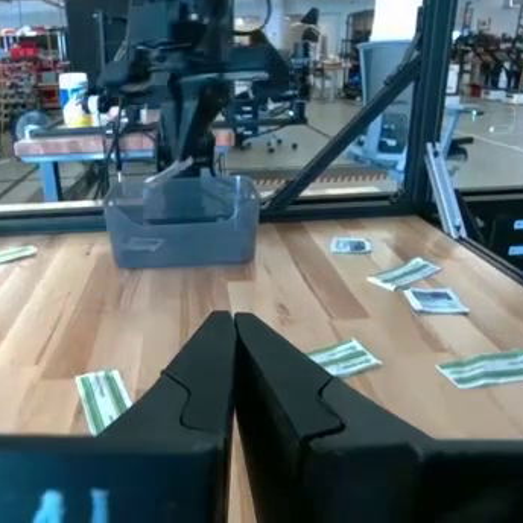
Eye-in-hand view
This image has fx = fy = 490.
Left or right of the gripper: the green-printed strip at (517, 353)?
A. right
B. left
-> A. right
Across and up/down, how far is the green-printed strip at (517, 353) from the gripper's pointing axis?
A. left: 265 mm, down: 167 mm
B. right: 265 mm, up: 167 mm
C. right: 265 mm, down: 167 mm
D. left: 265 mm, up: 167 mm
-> C. right: 265 mm, down: 167 mm
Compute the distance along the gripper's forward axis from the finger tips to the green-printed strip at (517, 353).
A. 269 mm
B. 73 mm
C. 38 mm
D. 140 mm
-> A. 269 mm
